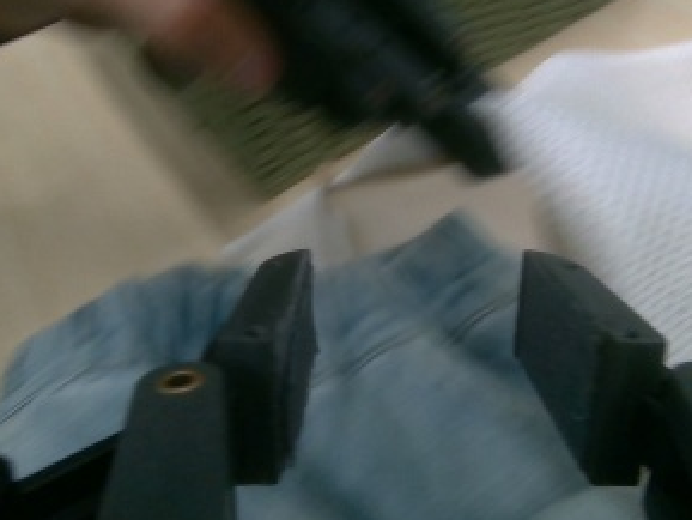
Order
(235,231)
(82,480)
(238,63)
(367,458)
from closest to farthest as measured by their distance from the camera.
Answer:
(82,480)
(238,63)
(367,458)
(235,231)

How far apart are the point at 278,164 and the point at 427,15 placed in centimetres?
16.1

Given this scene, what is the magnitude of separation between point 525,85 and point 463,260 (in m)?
0.158

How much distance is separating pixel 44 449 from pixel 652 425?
0.225 m

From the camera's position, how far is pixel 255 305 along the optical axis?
8.2 centimetres

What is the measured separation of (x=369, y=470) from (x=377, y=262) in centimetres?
10.3

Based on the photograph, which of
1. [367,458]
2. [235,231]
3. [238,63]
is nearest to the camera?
[238,63]

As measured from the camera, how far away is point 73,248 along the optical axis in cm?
31.6

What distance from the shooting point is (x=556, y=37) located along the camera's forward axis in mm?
377

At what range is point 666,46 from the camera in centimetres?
35.6

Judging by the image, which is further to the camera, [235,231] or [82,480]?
[235,231]

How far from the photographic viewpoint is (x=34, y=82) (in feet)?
1.354

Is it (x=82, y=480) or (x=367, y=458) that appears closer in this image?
(x=82, y=480)

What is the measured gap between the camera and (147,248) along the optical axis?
0.309m

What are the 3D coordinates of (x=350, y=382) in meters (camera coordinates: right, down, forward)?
(0.003, 0.055, 0.236)

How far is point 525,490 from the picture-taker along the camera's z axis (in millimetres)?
200

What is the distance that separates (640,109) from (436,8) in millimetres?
223

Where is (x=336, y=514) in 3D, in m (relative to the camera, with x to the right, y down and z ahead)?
(-0.004, 0.102, 0.210)

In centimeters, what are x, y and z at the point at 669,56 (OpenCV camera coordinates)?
(22.5, -14.2, 34.8)

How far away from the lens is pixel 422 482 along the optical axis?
8.33 inches

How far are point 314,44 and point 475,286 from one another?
14.0 cm

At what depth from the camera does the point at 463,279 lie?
254 mm

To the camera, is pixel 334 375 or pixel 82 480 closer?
pixel 82 480
